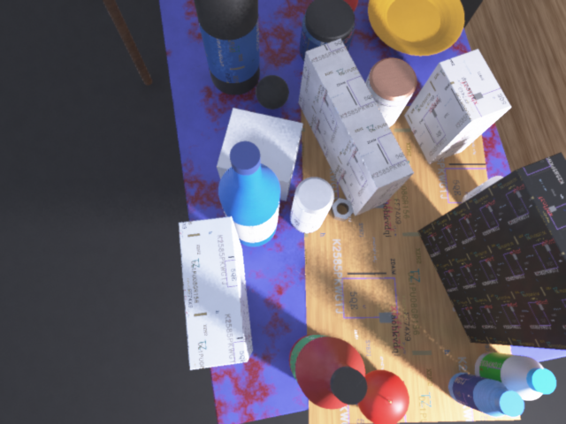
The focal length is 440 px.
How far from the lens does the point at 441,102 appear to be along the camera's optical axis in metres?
0.653

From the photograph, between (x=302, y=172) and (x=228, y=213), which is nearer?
(x=228, y=213)

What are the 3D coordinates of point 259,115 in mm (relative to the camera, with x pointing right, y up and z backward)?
(-35, 145, -665)

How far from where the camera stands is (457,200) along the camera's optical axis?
745 mm

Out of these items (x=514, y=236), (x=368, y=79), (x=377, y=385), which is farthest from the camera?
(x=368, y=79)

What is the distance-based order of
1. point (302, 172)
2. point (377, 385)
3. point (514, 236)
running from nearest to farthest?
point (514, 236) < point (377, 385) < point (302, 172)

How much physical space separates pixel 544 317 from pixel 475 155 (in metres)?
0.359

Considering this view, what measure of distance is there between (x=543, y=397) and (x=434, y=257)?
0.876 metres

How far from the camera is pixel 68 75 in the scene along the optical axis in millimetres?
1454

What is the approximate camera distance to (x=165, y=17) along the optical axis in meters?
0.814

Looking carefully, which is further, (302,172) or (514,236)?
(302,172)

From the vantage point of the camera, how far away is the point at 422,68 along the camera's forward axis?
807 mm

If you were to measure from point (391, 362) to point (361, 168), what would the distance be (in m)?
0.303

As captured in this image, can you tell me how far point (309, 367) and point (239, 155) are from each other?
0.768ft

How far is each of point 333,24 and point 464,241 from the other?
397 millimetres

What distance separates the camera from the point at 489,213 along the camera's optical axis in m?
0.513

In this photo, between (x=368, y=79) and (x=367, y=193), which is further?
(x=368, y=79)

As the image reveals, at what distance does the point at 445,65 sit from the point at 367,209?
243 millimetres

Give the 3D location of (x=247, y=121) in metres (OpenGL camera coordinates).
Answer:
(-0.054, 0.136, -0.661)

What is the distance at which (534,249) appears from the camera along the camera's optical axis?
45.8 cm

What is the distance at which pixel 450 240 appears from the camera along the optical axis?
62.9 cm

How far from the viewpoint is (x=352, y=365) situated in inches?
17.93

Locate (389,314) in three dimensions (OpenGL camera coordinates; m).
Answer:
(0.167, -0.160, -0.694)
